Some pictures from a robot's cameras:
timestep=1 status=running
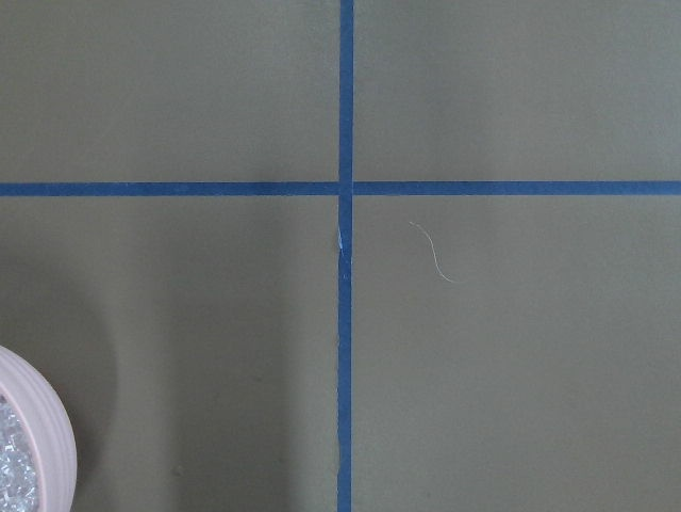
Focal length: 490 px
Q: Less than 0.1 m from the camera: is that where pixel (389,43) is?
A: no
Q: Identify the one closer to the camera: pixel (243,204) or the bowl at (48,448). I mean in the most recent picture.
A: the bowl at (48,448)
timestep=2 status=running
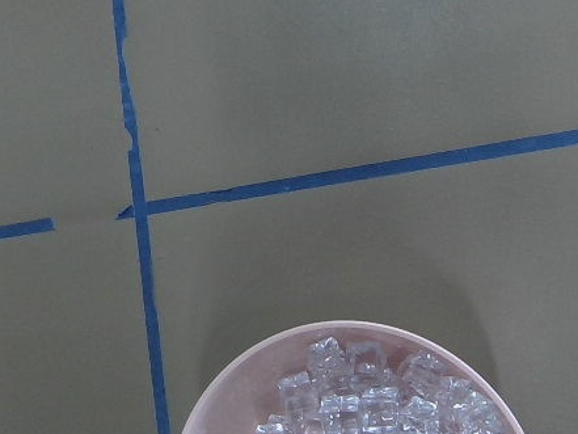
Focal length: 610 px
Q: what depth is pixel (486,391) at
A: 0.309 m
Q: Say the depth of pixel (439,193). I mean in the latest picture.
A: 0.412 m
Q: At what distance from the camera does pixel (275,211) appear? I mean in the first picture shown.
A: 0.361 m
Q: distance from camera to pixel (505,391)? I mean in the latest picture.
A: 0.399 m
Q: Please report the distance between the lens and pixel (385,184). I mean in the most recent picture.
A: 0.421 m
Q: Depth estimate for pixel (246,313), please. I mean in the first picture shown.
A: 0.359 m
